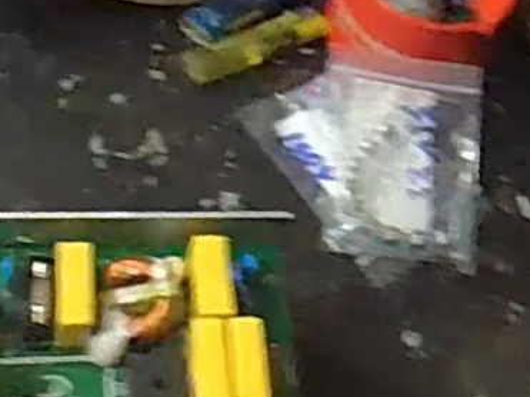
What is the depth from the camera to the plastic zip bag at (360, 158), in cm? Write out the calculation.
Opposite edges: (238, 118), (482, 118)
Actual span parallel to the image plane ≈ 10.8 cm
Span in pixels = 482 - 238 = 244 px
Focal length ≈ 850 px
Depth = focal length × actual span / span in pixels = 850 × 10.8 / 244 = 37.6 cm
